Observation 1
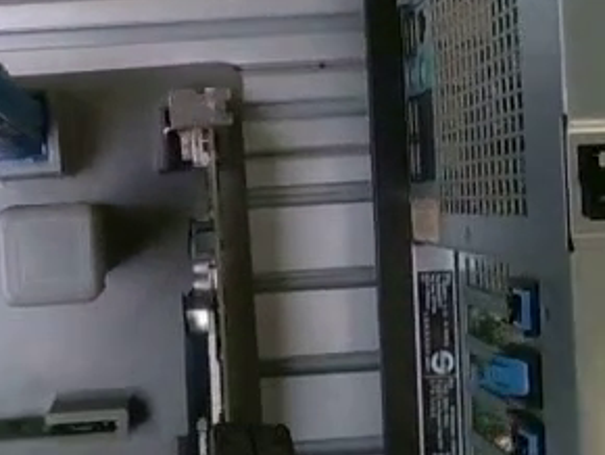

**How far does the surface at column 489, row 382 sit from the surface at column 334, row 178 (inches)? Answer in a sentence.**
As the crow flies, the surface at column 334, row 178 to the surface at column 489, row 382 is 5.8in.

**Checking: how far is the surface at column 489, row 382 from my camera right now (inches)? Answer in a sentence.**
The camera sees the surface at column 489, row 382 at a depth of 10.4in.

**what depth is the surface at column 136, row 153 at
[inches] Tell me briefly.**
The surface at column 136, row 153 sits 14.5in from the camera.

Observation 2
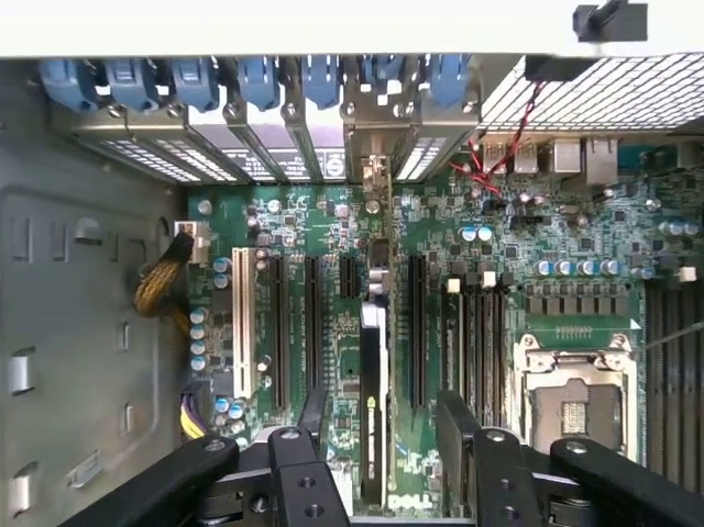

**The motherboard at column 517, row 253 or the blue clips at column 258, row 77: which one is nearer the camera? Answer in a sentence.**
From the camera's viewpoint, the closer of the motherboard at column 517, row 253 and the blue clips at column 258, row 77 is the blue clips.

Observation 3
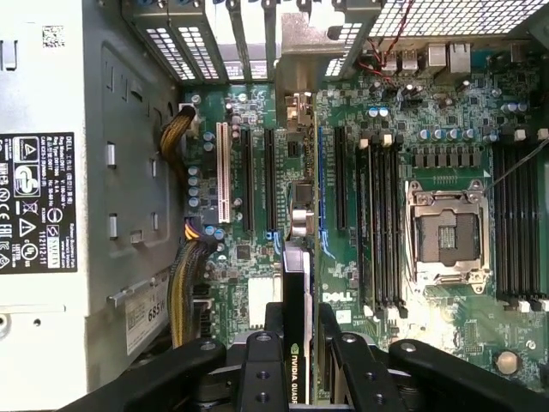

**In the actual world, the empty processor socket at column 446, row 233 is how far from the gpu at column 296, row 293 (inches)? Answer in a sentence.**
As the crow flies, the empty processor socket at column 446, row 233 to the gpu at column 296, row 293 is 8.3in.

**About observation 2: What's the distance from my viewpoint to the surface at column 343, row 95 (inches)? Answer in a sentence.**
The distance from the camera to the surface at column 343, row 95 is 5.7in.

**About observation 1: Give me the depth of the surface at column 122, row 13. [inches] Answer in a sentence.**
From the lens, the surface at column 122, row 13 is about 14.7in away.

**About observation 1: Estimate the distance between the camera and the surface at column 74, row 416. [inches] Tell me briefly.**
The surface at column 74, row 416 sits 13.6in from the camera.

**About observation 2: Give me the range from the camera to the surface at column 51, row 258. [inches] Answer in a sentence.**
Looking through the camera, the surface at column 51, row 258 is about 6.0in away.

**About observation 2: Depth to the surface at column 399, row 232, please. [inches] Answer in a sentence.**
The image puts the surface at column 399, row 232 at a depth of 10.1in.

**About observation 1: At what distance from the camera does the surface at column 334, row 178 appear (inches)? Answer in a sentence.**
From the look of it, the surface at column 334, row 178 is 15.3in from the camera.

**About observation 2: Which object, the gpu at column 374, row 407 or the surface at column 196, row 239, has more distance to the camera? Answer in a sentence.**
Between the gpu at column 374, row 407 and the surface at column 196, row 239, the more distant from the lens is the surface at column 196, row 239.

